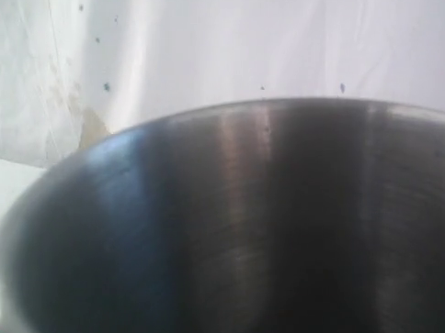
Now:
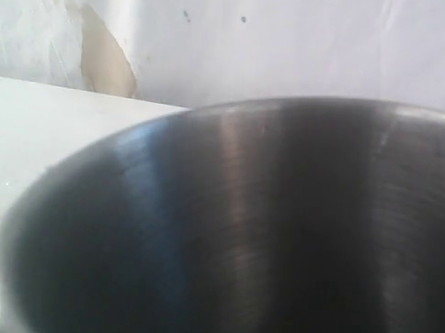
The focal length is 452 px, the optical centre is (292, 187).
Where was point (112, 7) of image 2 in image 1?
[112, 113]
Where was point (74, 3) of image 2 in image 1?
[76, 105]
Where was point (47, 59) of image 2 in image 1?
[44, 146]
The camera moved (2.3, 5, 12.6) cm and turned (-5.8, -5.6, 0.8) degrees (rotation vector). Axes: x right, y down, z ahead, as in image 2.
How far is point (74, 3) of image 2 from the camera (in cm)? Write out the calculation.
Same point in image 1: (76, 105)
Lens distortion: small
With the camera's turn undone = (76, 105) rotated by (5.8, 5.6, -0.8) degrees = (122, 64)
Shift in y = 64 - 3 = 61 px
Pixels from centre = 64 - 187 = -123 px
Depth = (focal length * move down - pixels from centre * move ahead) / shift = (452 * 5 - (-123) * 12.6) / 61 = (2260 - (-1549.8)) / 61 = 3809.8 / 61 = 62.5 cm
